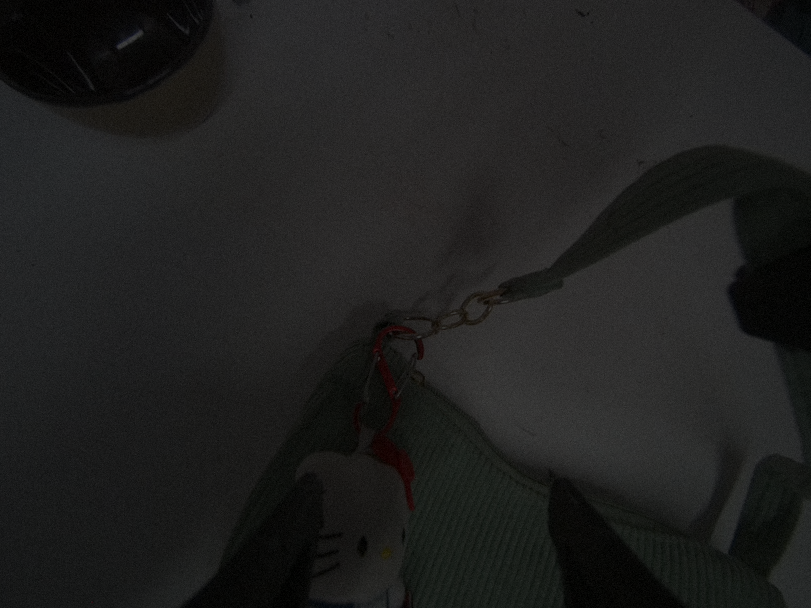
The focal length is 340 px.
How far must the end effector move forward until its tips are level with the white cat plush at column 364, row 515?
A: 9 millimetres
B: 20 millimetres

B: 20 millimetres

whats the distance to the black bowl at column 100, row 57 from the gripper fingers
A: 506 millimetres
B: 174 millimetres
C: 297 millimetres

C: 297 millimetres

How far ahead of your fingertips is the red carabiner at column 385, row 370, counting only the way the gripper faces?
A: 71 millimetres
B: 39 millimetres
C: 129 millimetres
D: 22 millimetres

A: 71 millimetres

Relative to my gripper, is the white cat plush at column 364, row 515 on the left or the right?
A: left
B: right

A: left

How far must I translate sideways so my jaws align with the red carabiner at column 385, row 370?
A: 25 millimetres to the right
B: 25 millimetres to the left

B: 25 millimetres to the left

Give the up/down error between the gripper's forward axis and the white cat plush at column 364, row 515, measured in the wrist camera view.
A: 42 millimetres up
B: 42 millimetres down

B: 42 millimetres down

